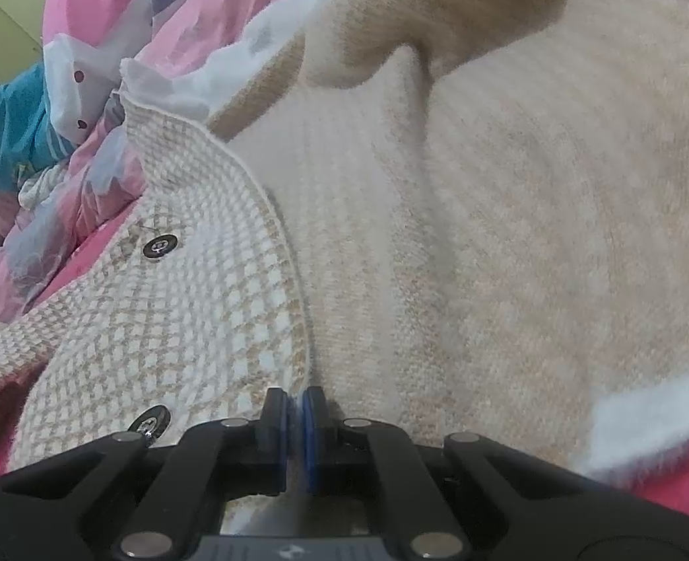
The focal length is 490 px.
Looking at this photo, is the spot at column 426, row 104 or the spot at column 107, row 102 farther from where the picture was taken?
The spot at column 107, row 102.
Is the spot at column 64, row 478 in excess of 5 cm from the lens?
Yes.
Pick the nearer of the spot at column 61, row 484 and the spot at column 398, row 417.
The spot at column 61, row 484.
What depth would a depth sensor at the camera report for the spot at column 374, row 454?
Approx. 8.8 cm.
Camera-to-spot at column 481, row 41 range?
Approx. 25.6 cm.
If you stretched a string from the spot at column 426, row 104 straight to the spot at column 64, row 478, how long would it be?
Approx. 25.5 cm.
